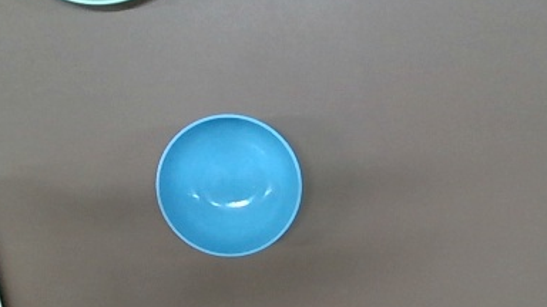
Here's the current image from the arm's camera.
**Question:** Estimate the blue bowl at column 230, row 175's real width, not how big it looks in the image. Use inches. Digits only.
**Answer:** 5.3

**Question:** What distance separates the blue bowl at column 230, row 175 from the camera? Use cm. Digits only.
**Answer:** 54.8

